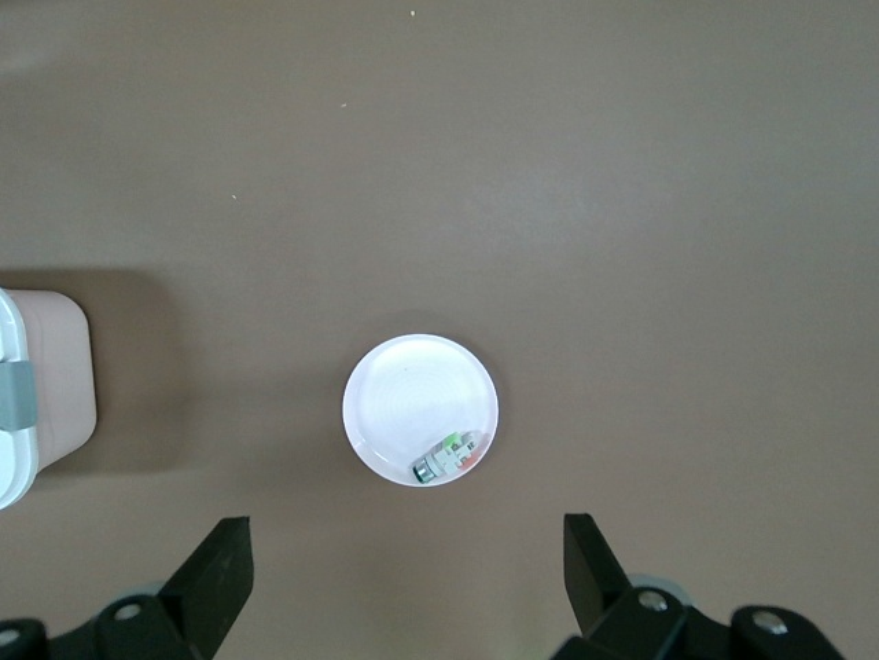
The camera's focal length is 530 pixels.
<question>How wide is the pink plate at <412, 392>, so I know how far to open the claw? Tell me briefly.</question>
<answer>Measured across, the pink plate at <412, 392> comes to 18.4cm.</answer>
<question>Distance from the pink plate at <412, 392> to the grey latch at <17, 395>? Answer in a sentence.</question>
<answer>The real-world distance between the grey latch at <17, 395> and the pink plate at <412, 392> is approximately 39.6cm.</answer>
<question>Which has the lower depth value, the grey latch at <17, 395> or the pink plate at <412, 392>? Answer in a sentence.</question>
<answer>Measured from the camera, the closer of the grey latch at <17, 395> and the pink plate at <412, 392> is the grey latch.</answer>
